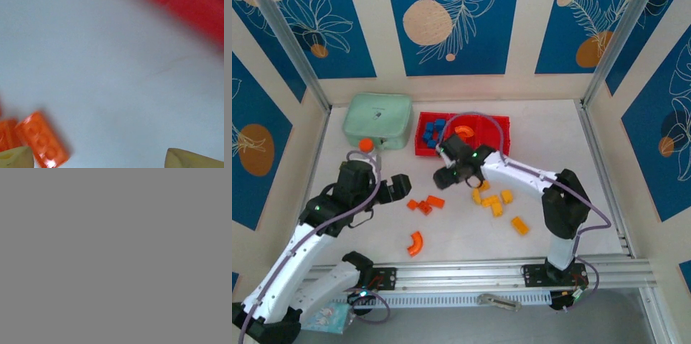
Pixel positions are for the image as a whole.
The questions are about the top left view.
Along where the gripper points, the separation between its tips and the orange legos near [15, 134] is 0.100m.
